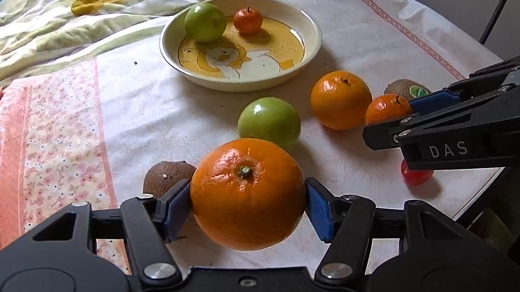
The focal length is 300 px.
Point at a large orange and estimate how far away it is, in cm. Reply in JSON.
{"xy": [247, 189], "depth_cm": 12.4}
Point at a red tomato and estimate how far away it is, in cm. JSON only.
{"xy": [414, 178], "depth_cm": 24.0}
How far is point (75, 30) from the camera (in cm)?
75.7
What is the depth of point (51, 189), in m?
0.252
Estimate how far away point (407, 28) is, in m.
0.437
